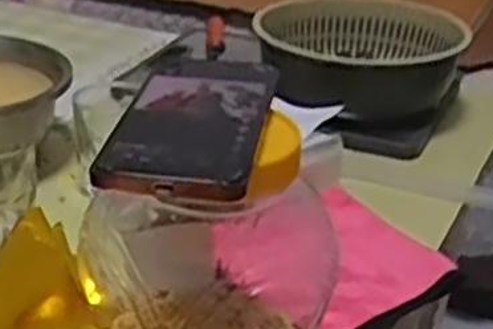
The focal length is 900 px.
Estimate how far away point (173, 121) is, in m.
0.481
